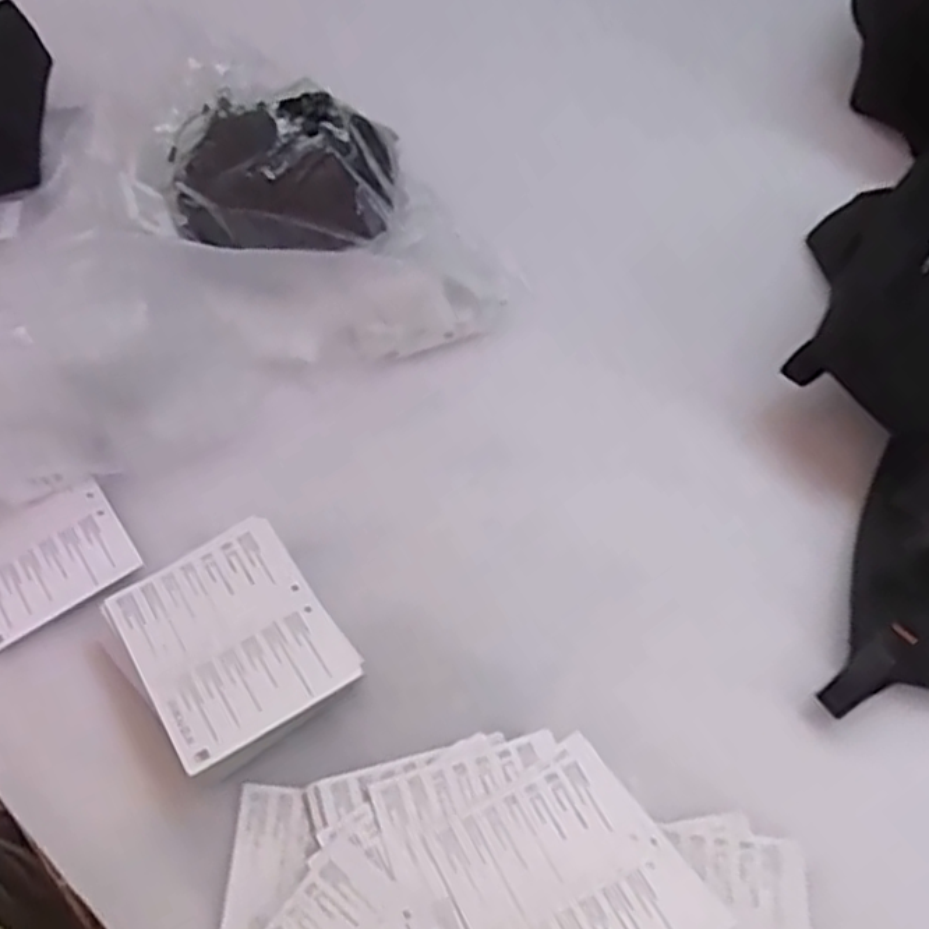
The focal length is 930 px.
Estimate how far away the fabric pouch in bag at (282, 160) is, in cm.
58.5
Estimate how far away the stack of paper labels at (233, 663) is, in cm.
45.1
